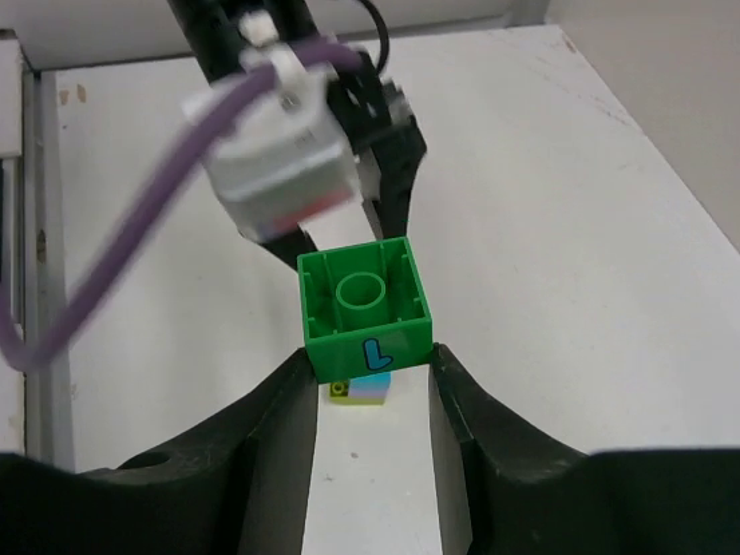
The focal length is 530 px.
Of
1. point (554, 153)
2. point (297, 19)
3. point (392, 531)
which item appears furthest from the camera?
point (554, 153)

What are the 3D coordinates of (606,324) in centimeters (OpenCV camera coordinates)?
(23.6, 4.7, 51.5)

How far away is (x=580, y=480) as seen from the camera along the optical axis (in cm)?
3.8

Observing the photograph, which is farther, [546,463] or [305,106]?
[305,106]

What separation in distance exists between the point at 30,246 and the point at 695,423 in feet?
2.11

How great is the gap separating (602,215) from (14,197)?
620mm

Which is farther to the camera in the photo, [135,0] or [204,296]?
[135,0]

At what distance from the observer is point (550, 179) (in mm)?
617

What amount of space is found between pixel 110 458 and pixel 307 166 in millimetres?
360

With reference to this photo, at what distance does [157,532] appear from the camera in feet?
0.17

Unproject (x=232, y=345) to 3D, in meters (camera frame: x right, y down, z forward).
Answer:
(-0.121, 0.060, 0.471)

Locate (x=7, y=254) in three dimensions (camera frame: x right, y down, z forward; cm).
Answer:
(-33.2, -2.1, 49.5)

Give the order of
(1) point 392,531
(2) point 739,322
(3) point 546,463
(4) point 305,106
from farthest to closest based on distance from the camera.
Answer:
(2) point 739,322, (1) point 392,531, (4) point 305,106, (3) point 546,463

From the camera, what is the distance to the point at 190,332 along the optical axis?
18.65 inches

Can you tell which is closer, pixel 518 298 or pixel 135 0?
pixel 518 298

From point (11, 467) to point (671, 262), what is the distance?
0.64m

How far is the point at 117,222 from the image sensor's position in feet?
1.74

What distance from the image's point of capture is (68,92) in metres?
0.62

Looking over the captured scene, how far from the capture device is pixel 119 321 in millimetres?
474

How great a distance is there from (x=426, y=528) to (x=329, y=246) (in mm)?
275

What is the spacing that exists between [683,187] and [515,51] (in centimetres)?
30.0

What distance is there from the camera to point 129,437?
421 millimetres

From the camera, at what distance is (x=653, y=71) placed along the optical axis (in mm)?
642
